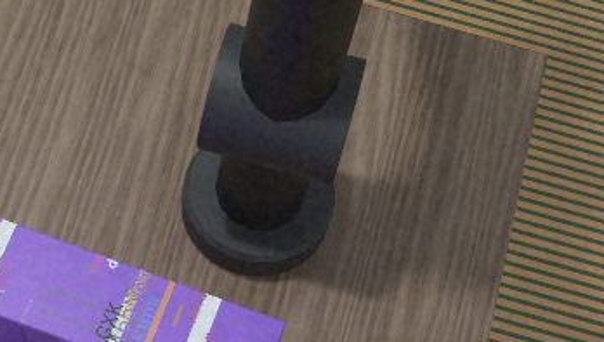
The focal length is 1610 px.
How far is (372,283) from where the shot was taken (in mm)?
1249

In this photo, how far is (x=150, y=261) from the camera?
4.043 feet

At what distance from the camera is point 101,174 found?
1.26 metres

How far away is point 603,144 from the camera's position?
2.14 metres
